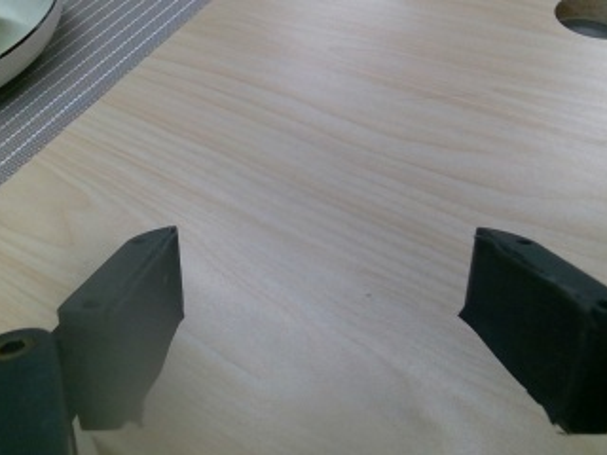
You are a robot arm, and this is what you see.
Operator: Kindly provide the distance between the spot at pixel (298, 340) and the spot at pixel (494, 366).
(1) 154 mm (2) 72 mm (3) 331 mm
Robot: 2
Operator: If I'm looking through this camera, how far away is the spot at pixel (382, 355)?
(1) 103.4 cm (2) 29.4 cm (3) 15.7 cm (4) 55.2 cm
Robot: 3
